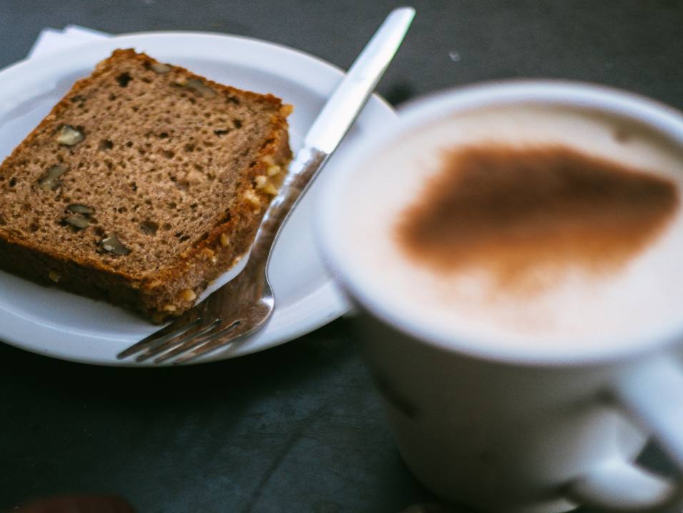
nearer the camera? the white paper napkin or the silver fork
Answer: The silver fork.
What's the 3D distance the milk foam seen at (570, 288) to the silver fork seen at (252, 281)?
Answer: 13.4 centimeters.
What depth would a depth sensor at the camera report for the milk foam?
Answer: 28.6 centimeters.
